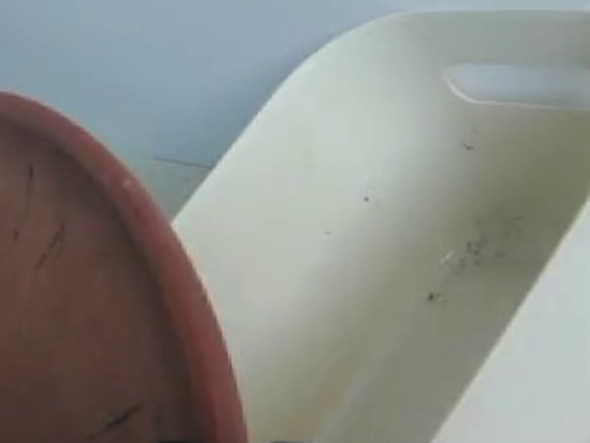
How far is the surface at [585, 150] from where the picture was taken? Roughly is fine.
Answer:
about 16 in
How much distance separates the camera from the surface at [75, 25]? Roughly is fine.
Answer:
about 24 in
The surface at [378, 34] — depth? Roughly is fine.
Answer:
about 17 in
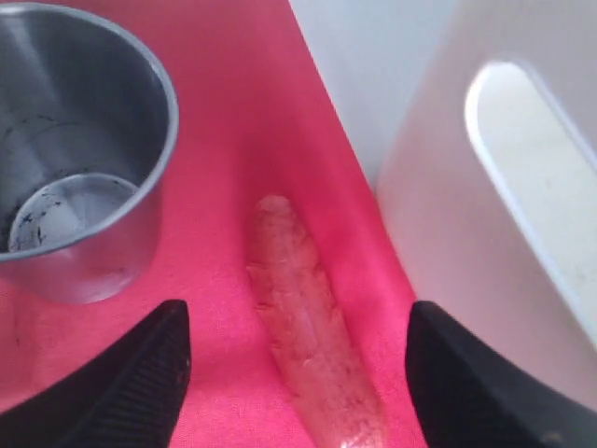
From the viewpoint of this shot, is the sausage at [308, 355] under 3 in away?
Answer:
no
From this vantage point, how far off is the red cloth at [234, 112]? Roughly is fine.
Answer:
about 8 in
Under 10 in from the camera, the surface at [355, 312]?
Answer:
yes
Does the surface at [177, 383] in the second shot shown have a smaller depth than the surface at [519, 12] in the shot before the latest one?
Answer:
yes
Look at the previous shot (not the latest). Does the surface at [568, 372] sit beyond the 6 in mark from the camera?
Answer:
yes
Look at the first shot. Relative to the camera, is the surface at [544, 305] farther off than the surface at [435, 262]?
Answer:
no
